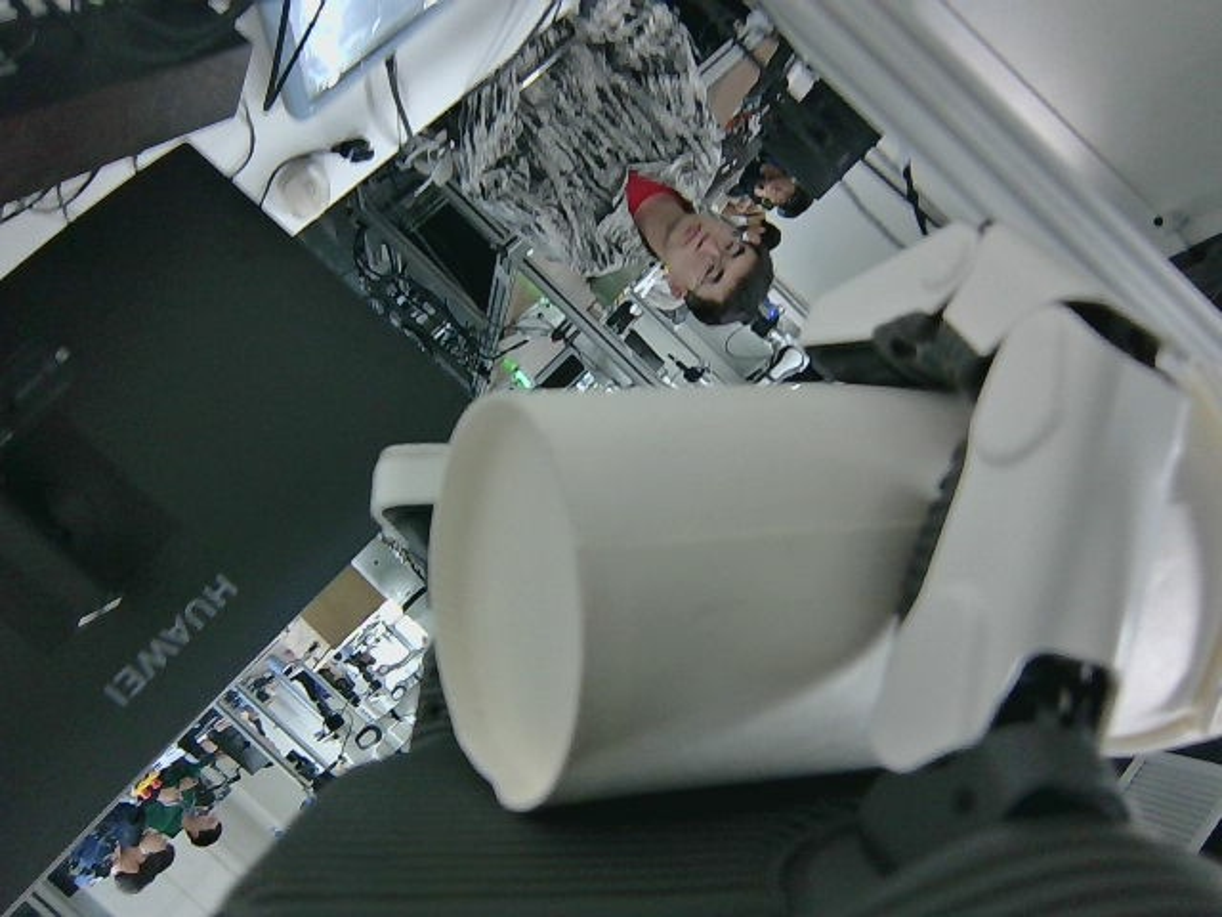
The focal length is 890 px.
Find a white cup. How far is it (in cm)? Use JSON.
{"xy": [669, 568], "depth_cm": 10.7}
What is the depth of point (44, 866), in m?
0.578
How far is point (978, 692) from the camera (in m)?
0.090
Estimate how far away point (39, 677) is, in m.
0.583
